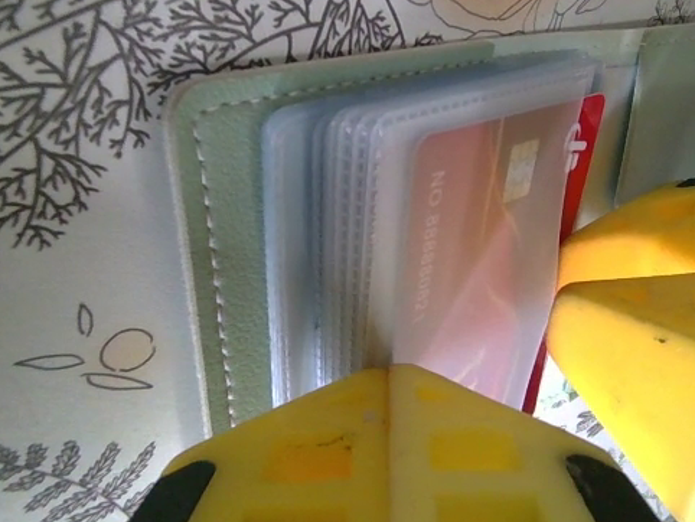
> What move in the gripper's own frame would carry the fingertips to the card holder seen at x=219, y=113? In inches, please. A rough figure will do. Leave out the unit. Count right and up and forward as positive.
(-1, 2, 0)
> Would a move to the left bring the gripper in line with the red credit card seen at x=581, y=142? Answer yes or no.
No
> Tell me whether the jaws would still fall short of the red credit card seen at x=581, y=142 once pushed 3 inches along their axis. Answer yes or no.
No
